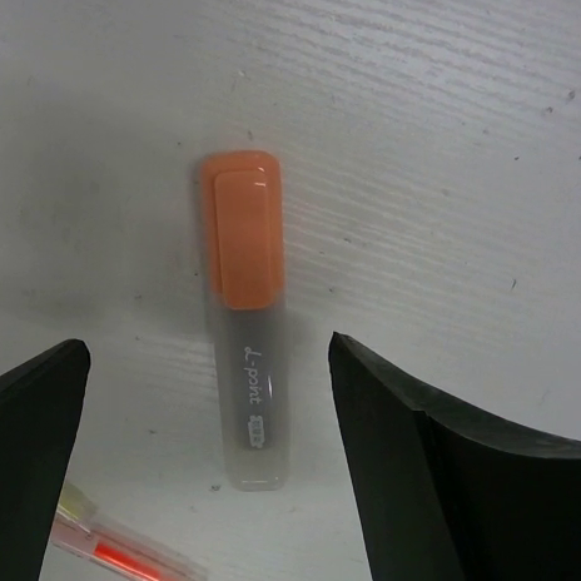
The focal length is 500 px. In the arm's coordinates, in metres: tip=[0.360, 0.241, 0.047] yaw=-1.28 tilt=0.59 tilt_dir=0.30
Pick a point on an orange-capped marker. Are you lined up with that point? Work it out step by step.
Orange-capped marker: pixel (241, 180)
Where the gripper would land: (210, 326)
Error right in the picture ≈ 0.011 m
Error up in the picture ≈ 0.049 m
Picture right, in the arm's axes = (cos(yaw), sin(yaw)) = (cos(-1.28), sin(-1.28)) = (0.287, -0.958)
Picture up, in the arm's axes = (-sin(yaw), cos(yaw)) = (0.958, 0.287)
Move = error right × picture right + error up × picture up = 0.011 × (0.287, -0.958) + 0.049 × (0.958, 0.287) = (0.050, 0.004) m
Goal = tip + move = (0.360, 0.241) + (0.050, 0.004) = (0.410, 0.245) m
Length of the move = √(0.050² + 0.004²) = 0.050 m
Lined up (within 0.02 m)? 0.050 ≥ 0.02, so no
